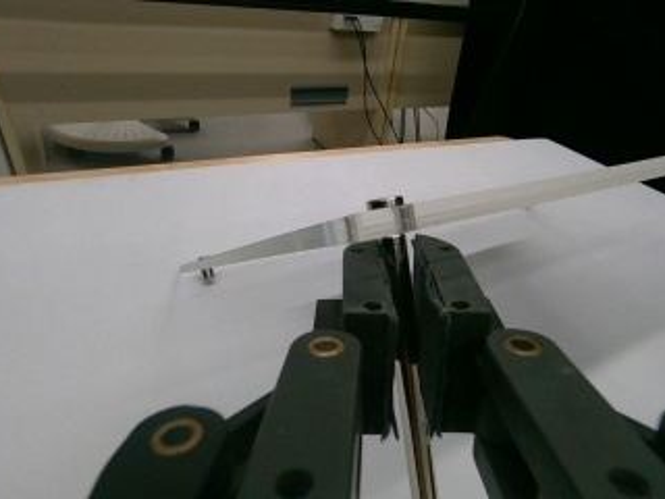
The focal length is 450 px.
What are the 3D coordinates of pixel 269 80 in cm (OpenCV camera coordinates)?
(-19.0, -51.2, 136.4)

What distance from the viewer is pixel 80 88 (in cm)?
117.2

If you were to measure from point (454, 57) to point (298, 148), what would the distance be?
0.740m

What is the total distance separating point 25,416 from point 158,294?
93 mm

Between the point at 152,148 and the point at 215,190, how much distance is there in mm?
1468

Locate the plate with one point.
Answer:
(555,190)

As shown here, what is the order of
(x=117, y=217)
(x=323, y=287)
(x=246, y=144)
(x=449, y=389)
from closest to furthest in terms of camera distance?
(x=449, y=389) → (x=323, y=287) → (x=117, y=217) → (x=246, y=144)

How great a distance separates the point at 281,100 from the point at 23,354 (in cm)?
130.0

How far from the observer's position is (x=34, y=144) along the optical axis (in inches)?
55.63

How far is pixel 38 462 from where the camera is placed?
0.184 m

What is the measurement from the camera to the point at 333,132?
1906 millimetres

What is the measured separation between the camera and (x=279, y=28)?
4.220 feet

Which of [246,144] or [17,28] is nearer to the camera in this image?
[17,28]

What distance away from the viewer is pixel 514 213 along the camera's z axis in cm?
41.4

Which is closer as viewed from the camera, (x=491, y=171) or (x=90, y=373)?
(x=90, y=373)

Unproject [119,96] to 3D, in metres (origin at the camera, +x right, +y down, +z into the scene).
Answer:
(-0.570, -0.410, 1.222)

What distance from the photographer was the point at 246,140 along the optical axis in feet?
6.514

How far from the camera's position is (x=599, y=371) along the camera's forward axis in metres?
0.254
